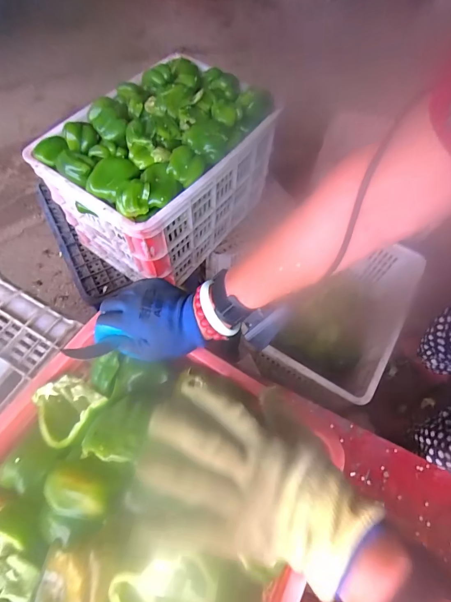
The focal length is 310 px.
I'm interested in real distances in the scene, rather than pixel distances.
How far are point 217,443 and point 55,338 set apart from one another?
0.415m

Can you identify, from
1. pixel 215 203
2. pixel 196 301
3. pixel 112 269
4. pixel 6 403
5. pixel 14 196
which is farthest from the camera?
pixel 14 196

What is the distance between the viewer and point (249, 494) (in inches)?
9.64

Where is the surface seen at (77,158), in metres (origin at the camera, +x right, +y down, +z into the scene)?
(-0.293, -0.283, 0.624)

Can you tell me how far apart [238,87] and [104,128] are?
345 mm

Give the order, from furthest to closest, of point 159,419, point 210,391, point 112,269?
point 112,269, point 210,391, point 159,419

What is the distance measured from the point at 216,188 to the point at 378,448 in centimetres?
63.6

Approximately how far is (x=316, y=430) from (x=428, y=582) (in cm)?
43.8

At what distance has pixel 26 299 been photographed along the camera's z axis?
1.947ft

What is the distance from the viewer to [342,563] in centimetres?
22.6

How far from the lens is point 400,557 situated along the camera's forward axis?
21.7 centimetres

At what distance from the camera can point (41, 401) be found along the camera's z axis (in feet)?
1.212

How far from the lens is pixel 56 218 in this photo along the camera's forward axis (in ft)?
3.085

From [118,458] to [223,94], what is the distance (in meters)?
0.812

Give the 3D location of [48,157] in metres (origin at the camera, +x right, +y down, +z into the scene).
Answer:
(-0.367, -0.297, 0.652)

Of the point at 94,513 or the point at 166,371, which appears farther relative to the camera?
the point at 166,371

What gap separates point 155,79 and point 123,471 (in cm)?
82.0

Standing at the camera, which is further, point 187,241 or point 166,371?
point 187,241

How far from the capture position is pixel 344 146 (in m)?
1.569

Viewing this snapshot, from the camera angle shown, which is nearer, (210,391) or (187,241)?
(210,391)

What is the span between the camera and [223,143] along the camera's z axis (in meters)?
0.660

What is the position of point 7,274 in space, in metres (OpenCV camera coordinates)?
(-0.801, -0.097, 1.155)

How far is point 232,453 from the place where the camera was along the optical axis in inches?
10.22
